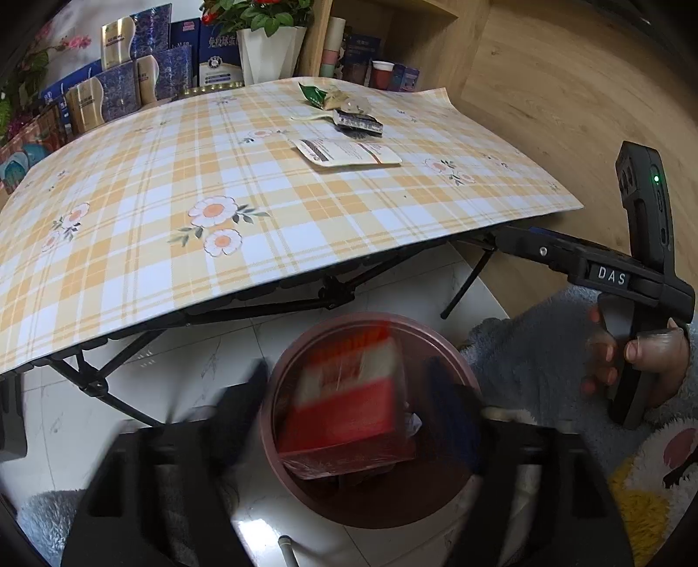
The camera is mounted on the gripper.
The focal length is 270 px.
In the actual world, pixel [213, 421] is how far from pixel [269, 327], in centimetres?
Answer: about 62.5 centimetres
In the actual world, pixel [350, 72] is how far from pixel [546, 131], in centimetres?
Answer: about 59.1 centimetres
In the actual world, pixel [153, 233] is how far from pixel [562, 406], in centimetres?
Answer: about 41.0 centimetres
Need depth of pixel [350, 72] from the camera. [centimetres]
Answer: about 59.7 centimetres
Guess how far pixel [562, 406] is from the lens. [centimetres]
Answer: about 19.6 centimetres
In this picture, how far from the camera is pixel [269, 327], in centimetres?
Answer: about 67.1 centimetres
